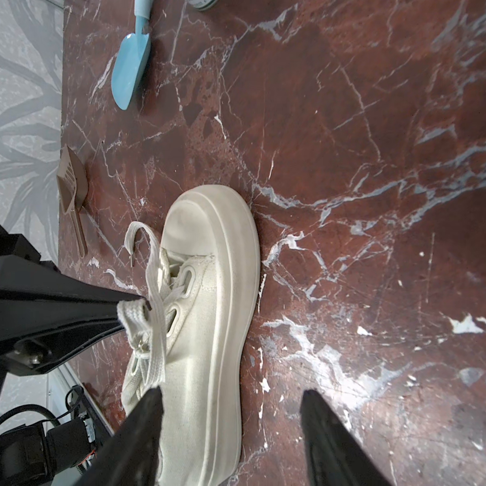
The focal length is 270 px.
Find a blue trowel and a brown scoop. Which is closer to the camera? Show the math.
Blue trowel: at (136, 44), depth ≈ 33.6 cm
Brown scoop: at (71, 176), depth ≈ 52.3 cm
Depths: 33.6 < 52.3
Closer: blue trowel
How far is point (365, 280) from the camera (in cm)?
16.9
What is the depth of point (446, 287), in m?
0.142
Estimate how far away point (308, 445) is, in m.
0.086
